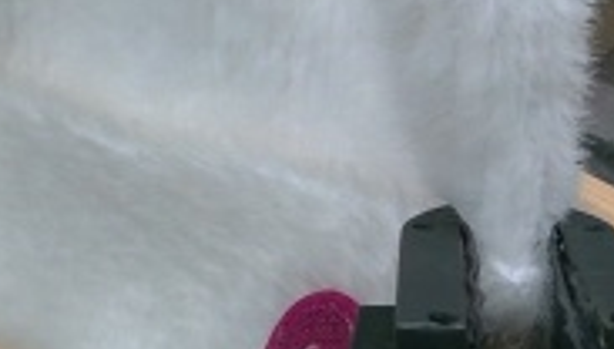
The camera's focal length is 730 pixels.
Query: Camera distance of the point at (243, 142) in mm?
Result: Roughly 131 millimetres.
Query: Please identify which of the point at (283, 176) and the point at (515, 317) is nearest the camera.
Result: The point at (515, 317).
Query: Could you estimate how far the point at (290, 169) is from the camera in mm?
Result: Roughly 122 millimetres.
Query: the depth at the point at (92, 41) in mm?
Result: Roughly 154 millimetres.
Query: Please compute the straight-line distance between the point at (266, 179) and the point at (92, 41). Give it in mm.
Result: Roughly 53 millimetres.
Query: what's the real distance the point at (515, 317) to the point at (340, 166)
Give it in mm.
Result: Roughly 37 millimetres.
